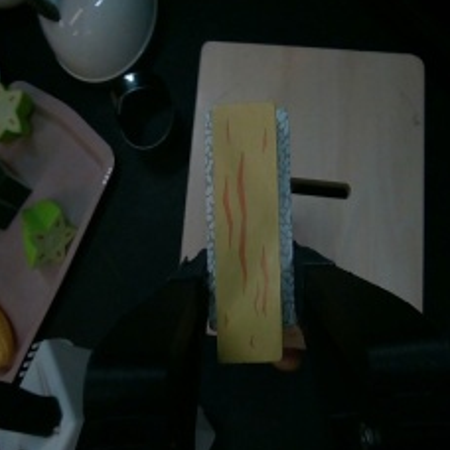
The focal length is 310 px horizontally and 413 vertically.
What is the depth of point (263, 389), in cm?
32.2
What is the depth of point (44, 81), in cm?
41.1
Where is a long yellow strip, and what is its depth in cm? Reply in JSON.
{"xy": [245, 184], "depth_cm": 10.5}
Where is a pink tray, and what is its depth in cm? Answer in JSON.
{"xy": [64, 160], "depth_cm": 38.5}
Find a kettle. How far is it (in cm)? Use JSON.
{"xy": [97, 26], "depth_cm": 34.7}
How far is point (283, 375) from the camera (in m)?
0.322
